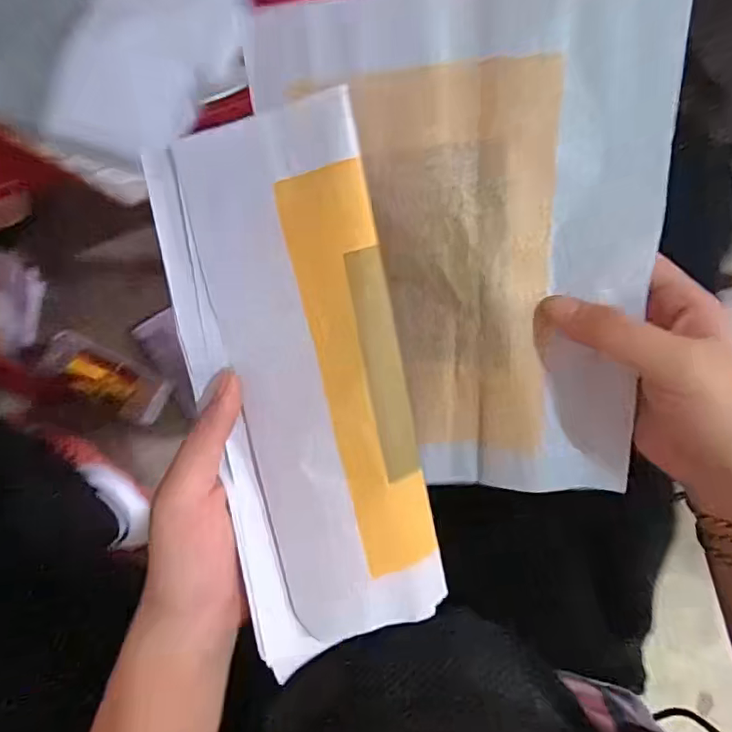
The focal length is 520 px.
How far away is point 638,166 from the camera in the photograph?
22.3 cm

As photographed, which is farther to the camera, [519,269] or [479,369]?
[479,369]

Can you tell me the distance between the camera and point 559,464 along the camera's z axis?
0.912 ft

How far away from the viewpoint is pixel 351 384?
22.9 cm

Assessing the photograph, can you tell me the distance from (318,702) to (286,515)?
0.135 metres

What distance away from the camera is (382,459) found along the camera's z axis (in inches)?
9.31

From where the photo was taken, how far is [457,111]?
0.724ft

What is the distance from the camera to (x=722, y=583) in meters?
0.275

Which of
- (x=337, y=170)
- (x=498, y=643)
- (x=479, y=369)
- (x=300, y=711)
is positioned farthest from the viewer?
(x=498, y=643)

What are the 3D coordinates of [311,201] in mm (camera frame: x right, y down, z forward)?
(-22, -67, 211)

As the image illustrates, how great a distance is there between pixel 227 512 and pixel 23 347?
2.003 ft

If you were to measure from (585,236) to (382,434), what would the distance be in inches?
5.10

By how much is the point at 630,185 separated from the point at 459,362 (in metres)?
0.110

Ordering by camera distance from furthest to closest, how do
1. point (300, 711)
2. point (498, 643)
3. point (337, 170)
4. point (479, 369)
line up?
1. point (498, 643)
2. point (300, 711)
3. point (479, 369)
4. point (337, 170)

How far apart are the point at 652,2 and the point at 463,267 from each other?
12.3 cm

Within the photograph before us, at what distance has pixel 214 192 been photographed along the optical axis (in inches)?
8.82

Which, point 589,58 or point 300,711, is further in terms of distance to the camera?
point 300,711

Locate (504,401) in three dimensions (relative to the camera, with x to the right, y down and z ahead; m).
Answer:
(0.072, 0.018, 0.269)

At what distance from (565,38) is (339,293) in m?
0.136

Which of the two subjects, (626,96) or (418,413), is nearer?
(626,96)

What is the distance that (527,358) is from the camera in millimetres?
256

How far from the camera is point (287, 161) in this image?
0.213 metres

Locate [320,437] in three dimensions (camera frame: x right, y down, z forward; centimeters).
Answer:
(-2.0, 3.2, 23.4)
